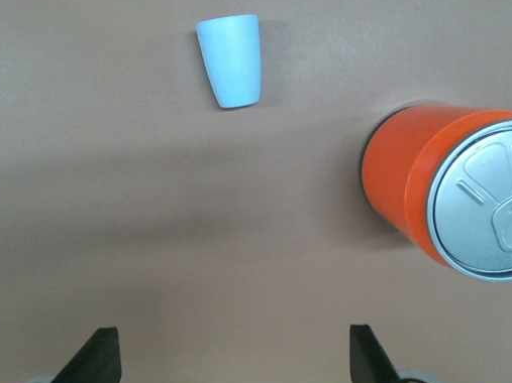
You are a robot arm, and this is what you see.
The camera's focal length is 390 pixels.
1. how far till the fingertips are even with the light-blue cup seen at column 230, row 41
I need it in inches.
12.7 in
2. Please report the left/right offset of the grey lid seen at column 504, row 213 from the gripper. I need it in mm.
252 mm right
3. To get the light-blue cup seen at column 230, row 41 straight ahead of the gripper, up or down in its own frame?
up
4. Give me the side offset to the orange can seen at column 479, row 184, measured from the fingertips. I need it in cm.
22.3 cm right
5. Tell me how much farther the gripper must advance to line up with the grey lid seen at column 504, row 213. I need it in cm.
21.7 cm
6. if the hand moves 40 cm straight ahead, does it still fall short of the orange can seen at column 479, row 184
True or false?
false
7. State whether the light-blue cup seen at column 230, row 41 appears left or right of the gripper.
left
